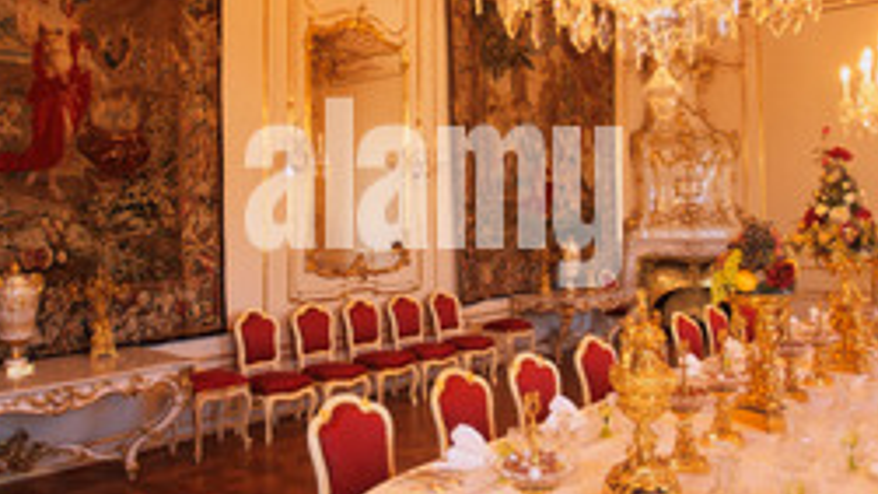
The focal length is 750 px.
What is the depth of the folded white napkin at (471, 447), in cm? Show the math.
Edge pixels: (442, 453), (493, 453)
True span ≈ 16.0 cm
Span in pixels = 493 − 442 = 51 px
Distance from the camera = focal length × true span ÷ span in pixels = 750 × 16.0 ÷ 51 = 235.3 cm
